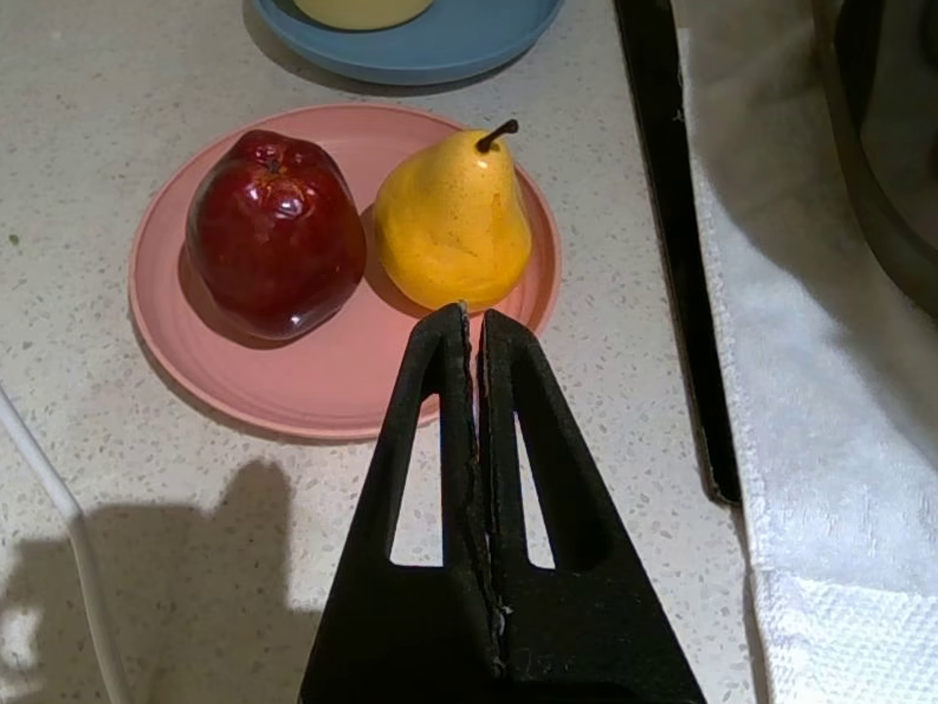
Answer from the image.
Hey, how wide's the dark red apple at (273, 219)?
7.2 cm.
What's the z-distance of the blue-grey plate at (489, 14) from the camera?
47.3 cm.
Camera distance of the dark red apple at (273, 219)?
27.8 cm.
